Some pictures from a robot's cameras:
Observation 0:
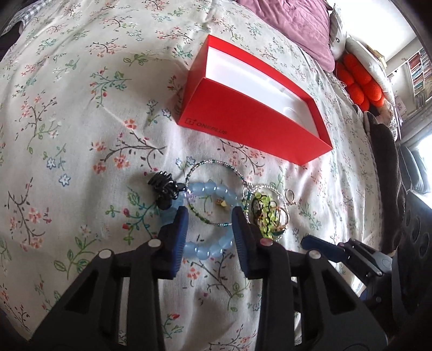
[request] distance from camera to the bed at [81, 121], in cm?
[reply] The bed at [81, 121] sits about 10.4cm away.
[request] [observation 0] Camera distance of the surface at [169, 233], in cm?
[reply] The depth is 8.6cm.
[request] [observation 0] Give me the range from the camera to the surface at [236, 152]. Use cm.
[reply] Looks like 16.2cm.
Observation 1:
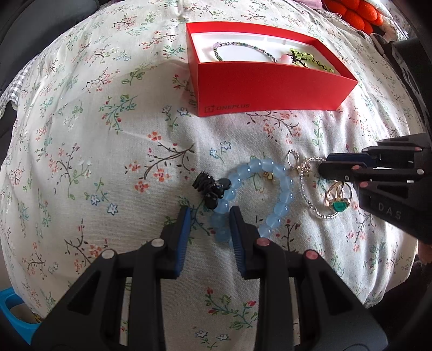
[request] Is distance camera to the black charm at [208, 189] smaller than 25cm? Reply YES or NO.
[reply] YES.
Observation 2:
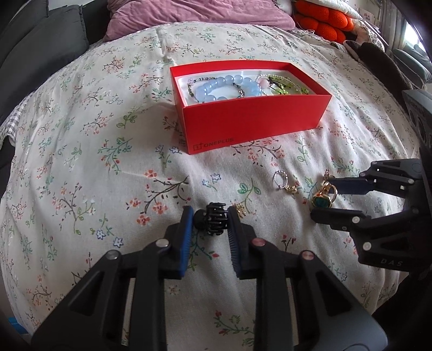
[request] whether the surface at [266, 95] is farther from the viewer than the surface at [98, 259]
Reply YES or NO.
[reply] YES.
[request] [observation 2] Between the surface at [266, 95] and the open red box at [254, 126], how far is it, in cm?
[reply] I'd say 4.8cm.
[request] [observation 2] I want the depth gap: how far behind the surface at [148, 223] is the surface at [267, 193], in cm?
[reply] Looks like 2.1cm.
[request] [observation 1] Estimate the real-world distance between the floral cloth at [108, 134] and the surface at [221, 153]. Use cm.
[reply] Close to 10.6cm.
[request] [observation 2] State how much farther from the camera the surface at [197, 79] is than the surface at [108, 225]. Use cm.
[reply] It's 5.3cm deeper.
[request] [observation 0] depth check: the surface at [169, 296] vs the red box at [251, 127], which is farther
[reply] The red box at [251, 127].
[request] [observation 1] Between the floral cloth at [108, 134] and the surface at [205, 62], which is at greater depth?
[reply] The floral cloth at [108, 134], it's more distant.
